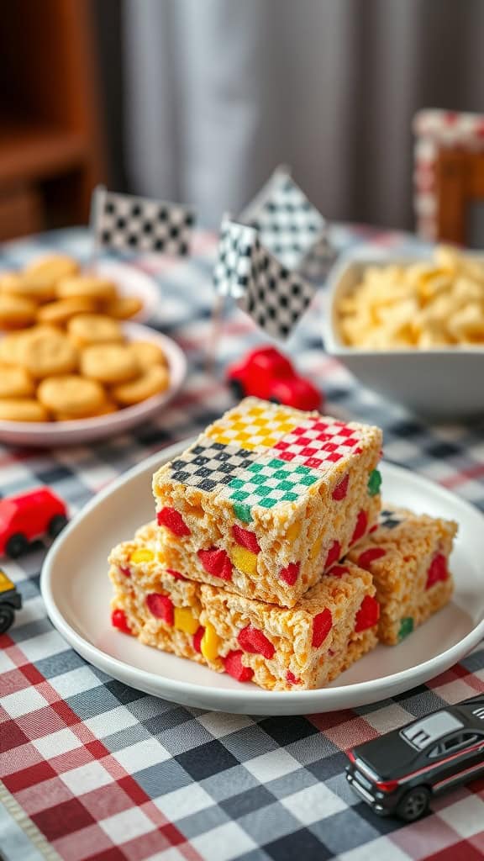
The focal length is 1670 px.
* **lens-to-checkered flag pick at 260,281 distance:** 640 millimetres
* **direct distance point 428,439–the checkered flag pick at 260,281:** 88 millimetres
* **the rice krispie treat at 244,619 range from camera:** 482 millimetres
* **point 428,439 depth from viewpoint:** 632 millimetres
